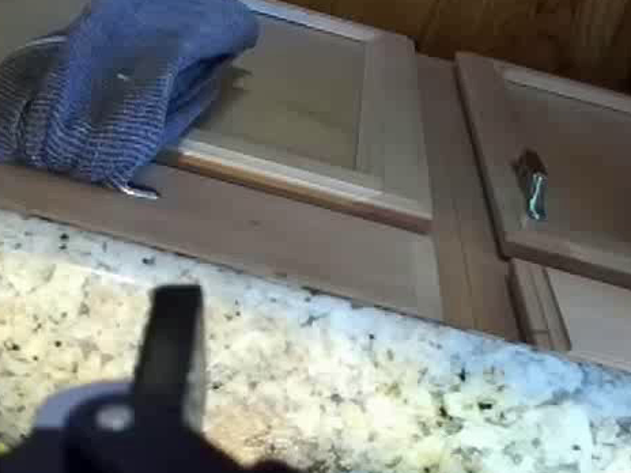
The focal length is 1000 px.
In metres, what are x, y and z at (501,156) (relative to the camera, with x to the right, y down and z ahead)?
(0.158, -0.068, 0.854)

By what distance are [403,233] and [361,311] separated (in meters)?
0.166

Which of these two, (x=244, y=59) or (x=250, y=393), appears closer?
(x=250, y=393)

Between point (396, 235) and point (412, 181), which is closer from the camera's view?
point (396, 235)

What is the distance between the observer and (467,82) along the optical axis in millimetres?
1092

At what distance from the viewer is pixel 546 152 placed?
905 mm

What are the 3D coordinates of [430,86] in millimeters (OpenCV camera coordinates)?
(125, -164, 1089)

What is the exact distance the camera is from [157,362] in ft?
0.430

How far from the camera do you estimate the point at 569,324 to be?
578 mm

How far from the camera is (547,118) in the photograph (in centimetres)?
102.4

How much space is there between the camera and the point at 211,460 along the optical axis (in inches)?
4.07

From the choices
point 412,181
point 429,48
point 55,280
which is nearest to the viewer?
point 55,280

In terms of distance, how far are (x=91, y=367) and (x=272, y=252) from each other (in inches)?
4.73

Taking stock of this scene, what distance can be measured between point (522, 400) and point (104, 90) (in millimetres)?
308

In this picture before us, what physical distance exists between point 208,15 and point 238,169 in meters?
0.141

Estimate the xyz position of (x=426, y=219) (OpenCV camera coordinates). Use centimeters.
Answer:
(7.5, -1.1, 67.6)

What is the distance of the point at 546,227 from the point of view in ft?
2.364

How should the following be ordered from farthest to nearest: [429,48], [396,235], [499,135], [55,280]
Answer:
[429,48] → [499,135] → [396,235] → [55,280]

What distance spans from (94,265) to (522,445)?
0.751 ft

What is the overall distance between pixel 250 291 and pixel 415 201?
24.2 cm

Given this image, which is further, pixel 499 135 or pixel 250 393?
pixel 499 135

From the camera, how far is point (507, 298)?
0.614 m

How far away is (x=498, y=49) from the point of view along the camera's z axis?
4.490ft
